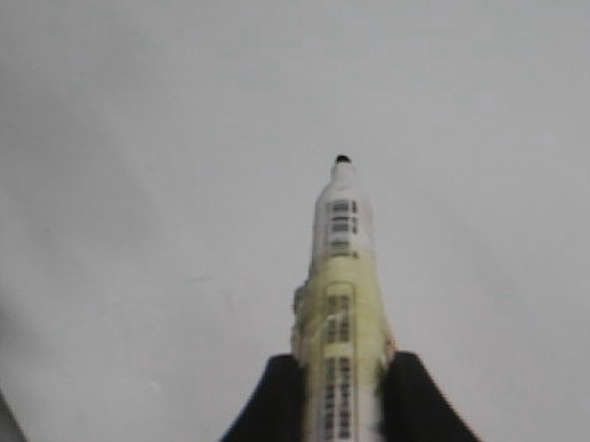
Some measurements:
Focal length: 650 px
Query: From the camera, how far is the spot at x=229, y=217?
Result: ~360 millimeters
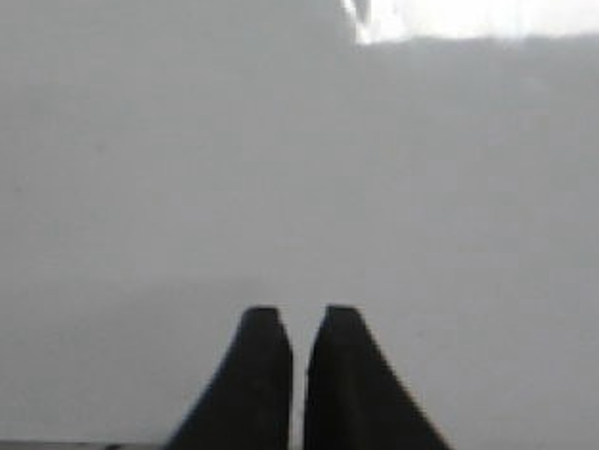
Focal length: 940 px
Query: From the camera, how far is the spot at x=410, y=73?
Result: ~159 millimeters
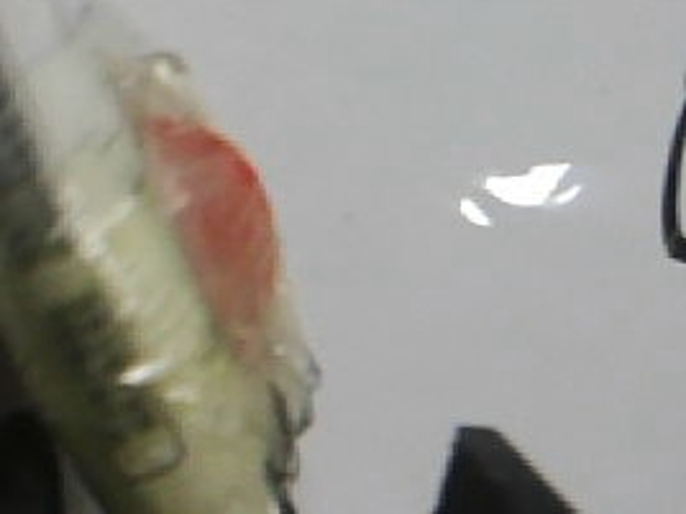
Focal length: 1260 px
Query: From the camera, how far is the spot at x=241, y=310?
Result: ~103 millimeters
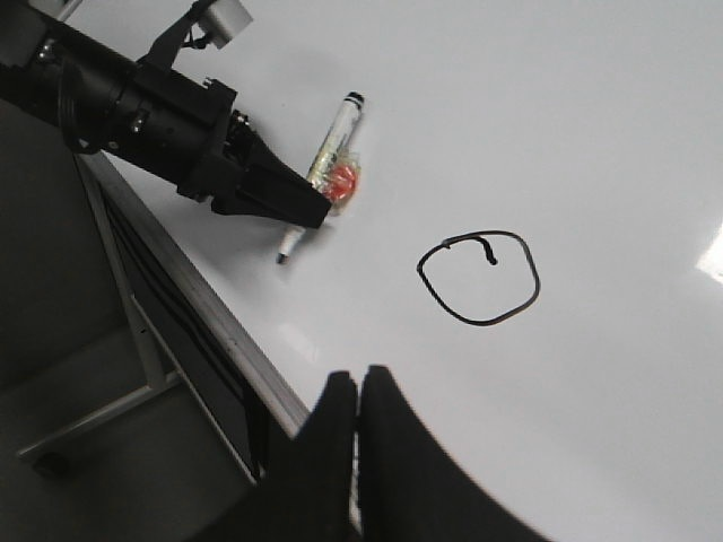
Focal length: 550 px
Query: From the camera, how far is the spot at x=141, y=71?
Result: ~289 millimeters
